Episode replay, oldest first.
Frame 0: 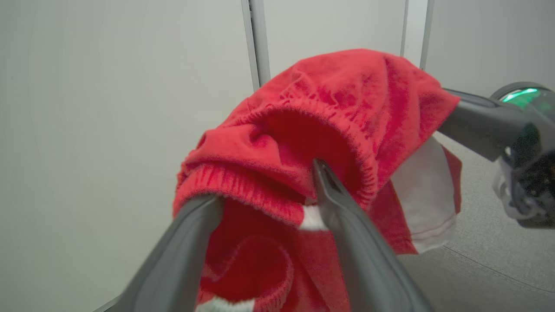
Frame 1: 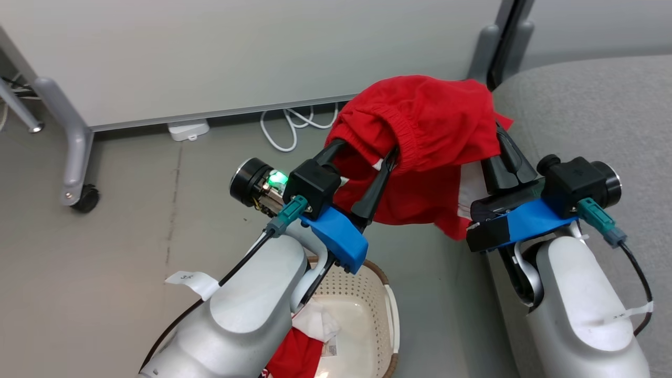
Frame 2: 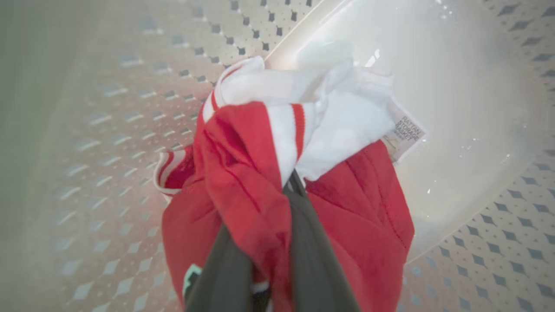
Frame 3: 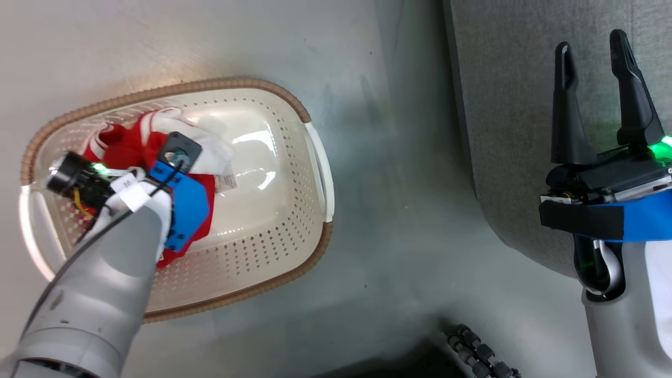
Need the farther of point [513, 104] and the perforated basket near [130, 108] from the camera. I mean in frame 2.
It's point [513, 104].
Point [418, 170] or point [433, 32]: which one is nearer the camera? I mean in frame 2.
Closer: point [433, 32]
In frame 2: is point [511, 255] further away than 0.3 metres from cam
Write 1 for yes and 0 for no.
0
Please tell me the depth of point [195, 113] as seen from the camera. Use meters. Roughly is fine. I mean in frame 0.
Depth: 0.60 metres.
